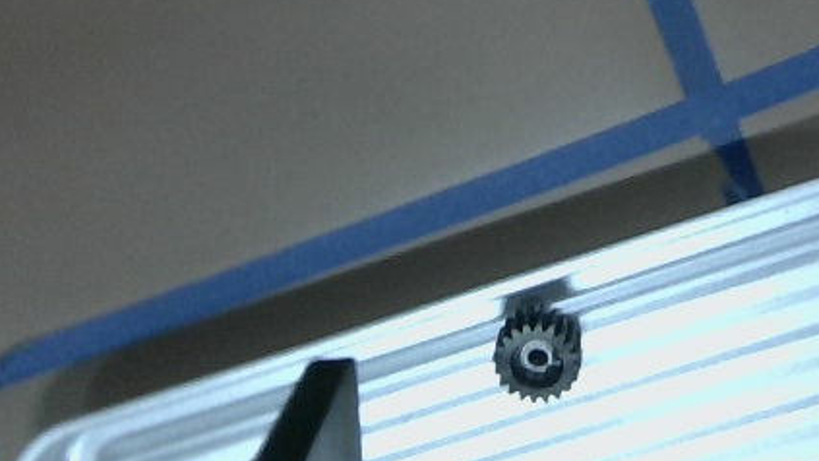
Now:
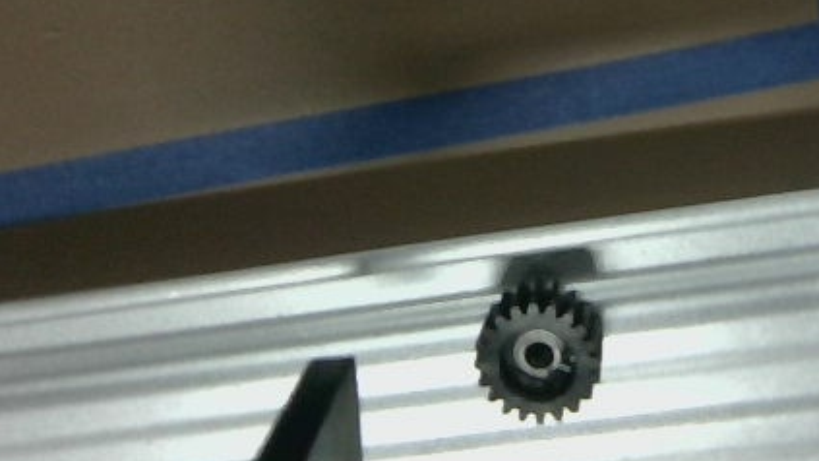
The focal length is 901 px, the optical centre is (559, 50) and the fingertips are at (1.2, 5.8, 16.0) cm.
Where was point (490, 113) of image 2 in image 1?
[473, 200]
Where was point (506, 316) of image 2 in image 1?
[509, 336]
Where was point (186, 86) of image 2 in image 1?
[262, 219]
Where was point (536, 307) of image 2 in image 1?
[528, 326]
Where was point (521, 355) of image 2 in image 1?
[526, 359]
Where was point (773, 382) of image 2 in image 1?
[706, 345]
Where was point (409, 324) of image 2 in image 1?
[446, 351]
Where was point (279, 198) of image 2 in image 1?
[340, 283]
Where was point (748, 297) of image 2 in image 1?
[676, 291]
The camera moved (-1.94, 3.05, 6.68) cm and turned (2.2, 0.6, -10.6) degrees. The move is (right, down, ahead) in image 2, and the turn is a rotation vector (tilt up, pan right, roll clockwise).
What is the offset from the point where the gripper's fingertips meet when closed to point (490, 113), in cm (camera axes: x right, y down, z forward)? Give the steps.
In image 1: (473, 200)
Lens distortion: small
With the camera's turn undone = (473, 200) rotated by (-2.2, -0.6, 10.6) degrees = (433, 216)
Parallax in y = 216 − 113 = 103 px
Pixels from centre = 216 − 50 = 166 px
Depth = (focal length × move down − pixels from centre × move ahead) ÷ parallax = (901 × 3.05 − 166 × 6.68) ÷ 103 = (2748.05 − 1108.88) ÷ 103 = 1639.17 ÷ 103 = 15.9 cm
Right of the camera = (x − centre x) × depth ÷ focal length = (490 − 559) × 15.9 ÷ 901 = -1.2 cm
Down from the camera = (y − centre y) × depth ÷ focal length = (113 − 50) × 15.9 ÷ 901 = 1.1 cm
Offset = (right, down, depth) − fingertips = (-1.2, 1.1, 15.9) − (1.2, 5.8, 16.0) = (-2.4, -4.7, -0.1) cm
Would the fingertips close on that exact spot? no
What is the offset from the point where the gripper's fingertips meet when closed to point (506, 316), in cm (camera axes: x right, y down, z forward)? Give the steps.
In image 1: (509, 336)
Lens distortion: small
With the camera's turn undone = (509, 336) rotated by (-2.2, -0.6, 10.6) degrees = (443, 359)
Parallax in x = 443 − 506 = -63 px
Pixels from centre = 443 − 559 = -116 px
Depth = (focal length × move right − pixels from centre × move ahead) ÷ parallax = (901 × (-1.94) − (-116) × 6.68) ÷ (-63) = (-1747.94 − (-774.88)) ÷ (-63) = -973.06 ÷ (-63) = 15.4 cm
Right of the camera = (x − centre x) × depth ÷ focal length = (506 − 559) × 15.4 ÷ 901 = -0.9 cm
Down from the camera = (y − centre y) × depth ÷ focal length = (316 − 50) × 15.4 ÷ 901 = 4.5 cm
Offset = (right, down, depth) − fingertips = (-0.9, 4.5, 15.4) − (1.2, 5.8, 16.0) = (-2.1, -1.3, -0.6) cm
Would the fingertips close on that exact spot? maybe
